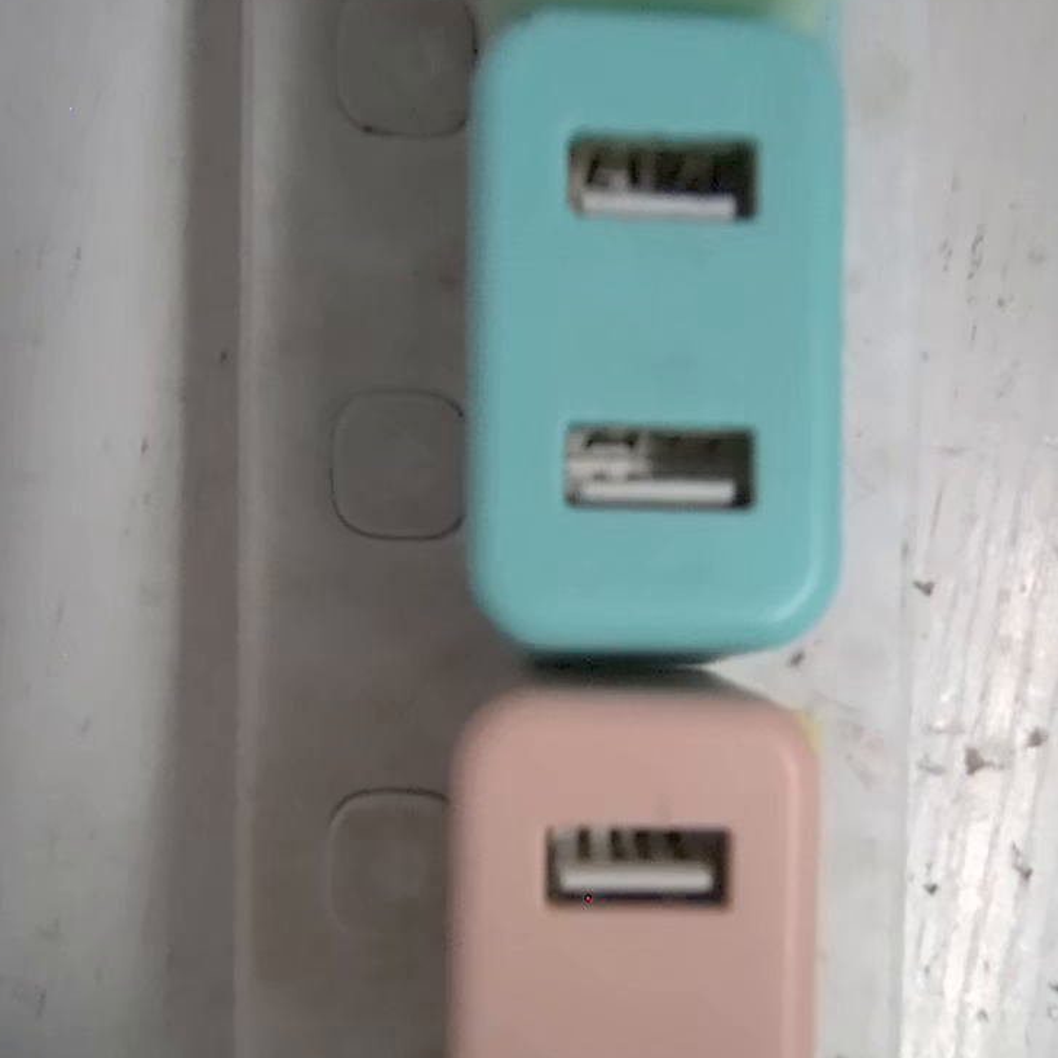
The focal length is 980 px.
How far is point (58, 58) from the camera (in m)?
0.13
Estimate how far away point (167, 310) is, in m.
0.14
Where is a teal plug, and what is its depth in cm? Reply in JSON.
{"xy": [657, 134], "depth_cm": 7.1}
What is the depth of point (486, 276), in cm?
7.0
